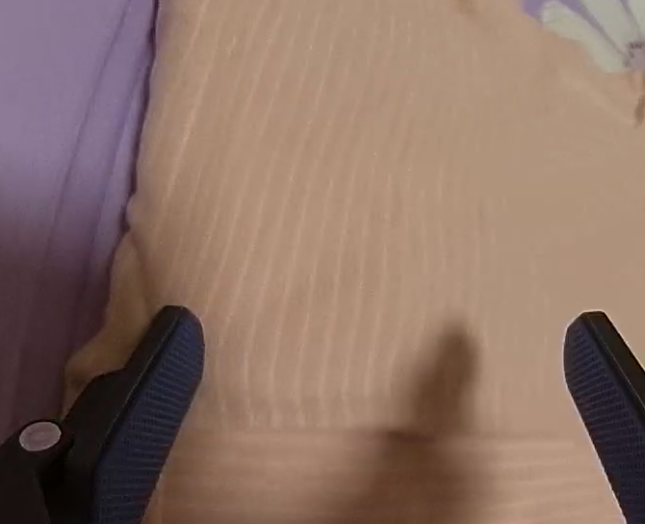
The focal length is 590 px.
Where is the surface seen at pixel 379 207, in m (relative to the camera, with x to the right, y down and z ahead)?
(0.015, -0.014, 0.153)

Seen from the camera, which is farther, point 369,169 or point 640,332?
point 640,332

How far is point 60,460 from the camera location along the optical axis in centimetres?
7.6

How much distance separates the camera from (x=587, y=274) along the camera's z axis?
189 millimetres

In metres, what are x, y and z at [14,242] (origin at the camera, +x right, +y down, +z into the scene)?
(-0.061, -0.002, 0.106)

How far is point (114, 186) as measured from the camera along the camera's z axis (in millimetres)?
122

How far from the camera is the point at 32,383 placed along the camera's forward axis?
10.0 cm

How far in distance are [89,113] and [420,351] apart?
0.096m

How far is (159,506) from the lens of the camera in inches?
4.08

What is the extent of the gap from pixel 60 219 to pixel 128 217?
1.5 centimetres

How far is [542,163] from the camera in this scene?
0.197 meters

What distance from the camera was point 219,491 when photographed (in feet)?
0.363

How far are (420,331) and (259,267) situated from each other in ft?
0.147

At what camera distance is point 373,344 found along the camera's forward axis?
13.9 centimetres

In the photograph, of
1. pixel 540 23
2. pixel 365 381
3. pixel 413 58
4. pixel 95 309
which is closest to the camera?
pixel 95 309

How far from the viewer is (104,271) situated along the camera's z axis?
115 mm

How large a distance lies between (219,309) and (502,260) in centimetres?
8.9

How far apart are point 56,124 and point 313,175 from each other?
0.206 feet

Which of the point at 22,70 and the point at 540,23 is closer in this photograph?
the point at 22,70

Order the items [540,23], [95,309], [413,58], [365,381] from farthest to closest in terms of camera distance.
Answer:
[540,23] → [413,58] → [365,381] → [95,309]

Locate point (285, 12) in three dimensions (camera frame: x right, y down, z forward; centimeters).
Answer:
(-1.1, -6.9, 15.5)

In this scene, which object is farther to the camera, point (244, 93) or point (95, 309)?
point (244, 93)

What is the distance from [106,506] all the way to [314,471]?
5.5 centimetres
